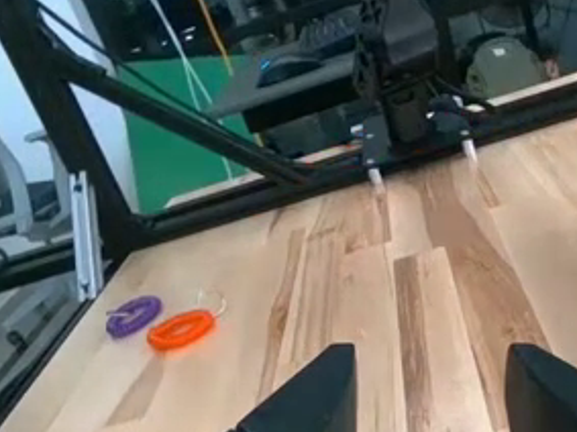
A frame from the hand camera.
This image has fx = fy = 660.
Prompt: The surface at 463,357 and the surface at 25,43: which one is nearer to the camera?
Response: The surface at 463,357.

Prompt: The surface at 84,351 and the surface at 284,430: which one is nearer to the camera?
Response: The surface at 284,430.

Prompt: The surface at 565,100 and the surface at 331,94: which one is nearer to the camera?
Response: The surface at 565,100.

Prompt: I'd like the distance from the camera to the surface at 459,290.
Response: 17.9 inches.

